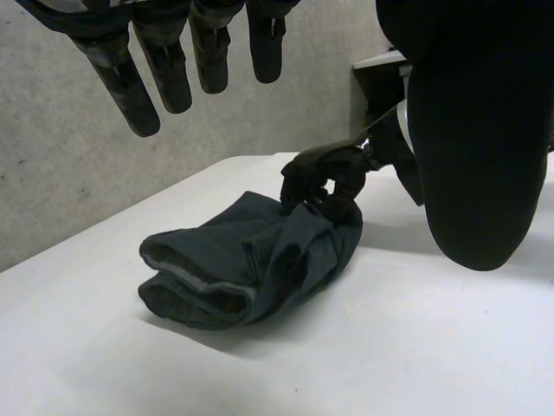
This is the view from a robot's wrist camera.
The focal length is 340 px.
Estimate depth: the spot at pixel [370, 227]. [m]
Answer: 0.463 m
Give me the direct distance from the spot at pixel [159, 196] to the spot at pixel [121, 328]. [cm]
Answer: 48.5 cm
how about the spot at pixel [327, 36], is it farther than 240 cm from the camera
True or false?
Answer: false
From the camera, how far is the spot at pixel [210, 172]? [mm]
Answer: 910 mm
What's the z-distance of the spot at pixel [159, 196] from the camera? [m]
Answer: 0.817 m
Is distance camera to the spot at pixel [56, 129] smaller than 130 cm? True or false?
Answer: true
